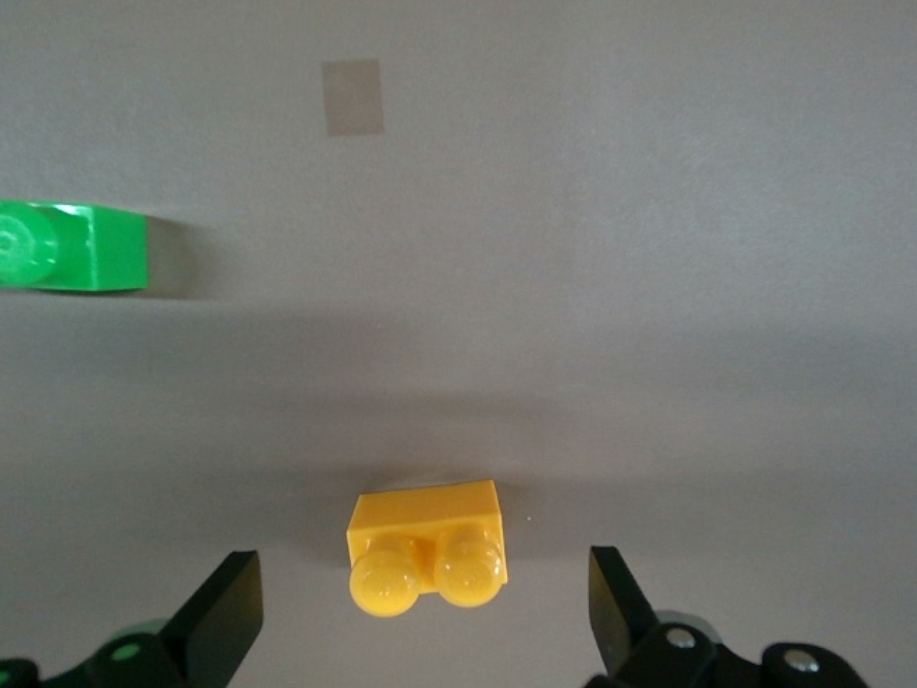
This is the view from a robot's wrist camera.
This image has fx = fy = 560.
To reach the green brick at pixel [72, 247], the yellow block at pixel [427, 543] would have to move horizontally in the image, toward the left.
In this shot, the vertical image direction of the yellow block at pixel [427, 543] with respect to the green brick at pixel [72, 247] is down.
